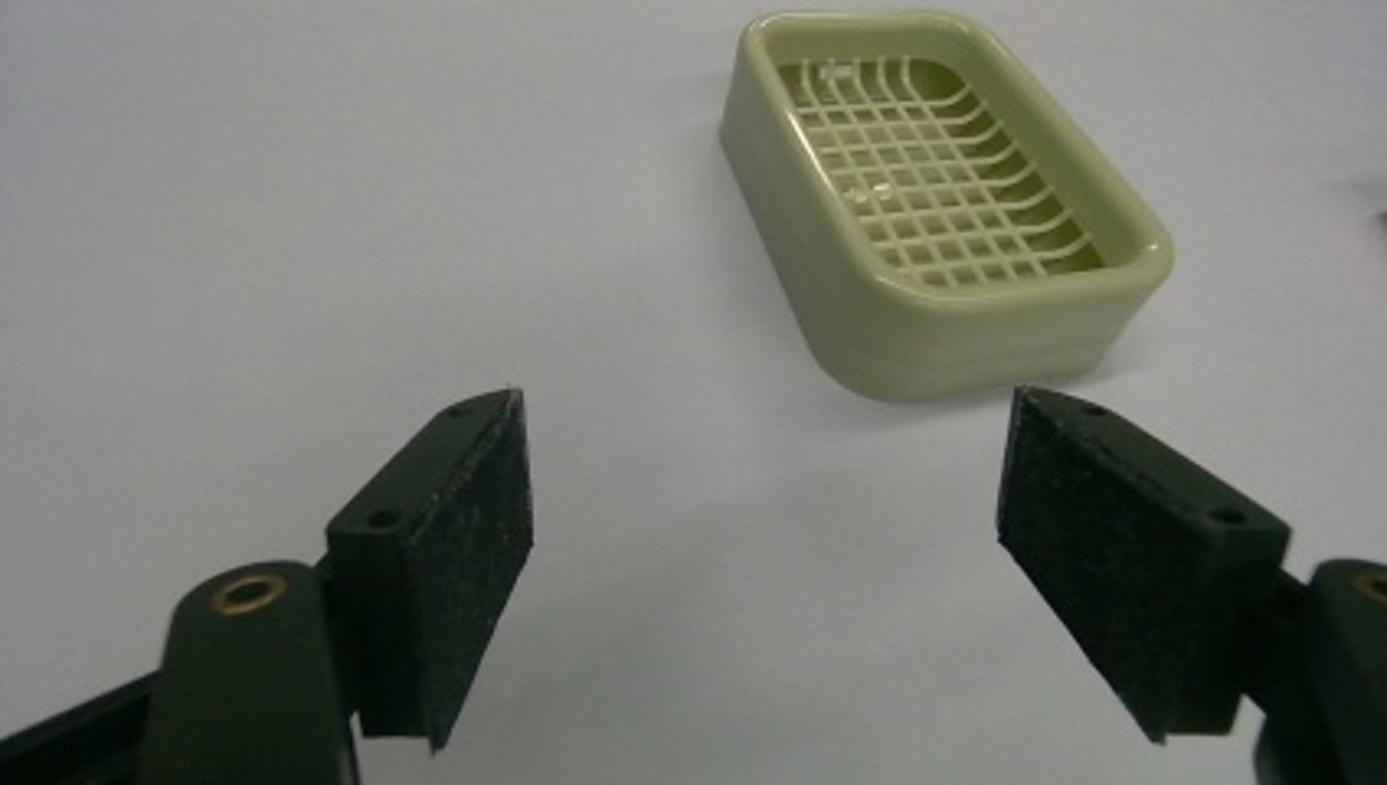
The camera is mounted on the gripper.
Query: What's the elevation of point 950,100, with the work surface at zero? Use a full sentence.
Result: Measured up from the work surface, point 950,100 is at 0.018 meters.
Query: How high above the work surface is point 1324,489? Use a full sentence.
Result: Measured up from the work surface, point 1324,489 is at 0.000 meters.
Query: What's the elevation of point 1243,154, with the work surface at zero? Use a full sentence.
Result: Measured up from the work surface, point 1243,154 is at 0.000 meters.
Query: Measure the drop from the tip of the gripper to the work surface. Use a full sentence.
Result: The tool tip's height over the work surface is 0.043 meters.
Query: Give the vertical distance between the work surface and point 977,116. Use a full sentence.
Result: Point 977,116 is 0.019 meters above the work surface.
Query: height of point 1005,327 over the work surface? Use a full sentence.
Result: Relative to the work surface, the height of point 1005,327 is 0.023 meters.
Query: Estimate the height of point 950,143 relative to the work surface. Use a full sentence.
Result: Point 950,143 is 0.017 meters above the work surface.
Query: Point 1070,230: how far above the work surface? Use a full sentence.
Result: Point 1070,230 is 0.020 meters above the work surface.
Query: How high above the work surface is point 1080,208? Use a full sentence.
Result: Relative to the work surface, the height of point 1080,208 is 0.025 meters.
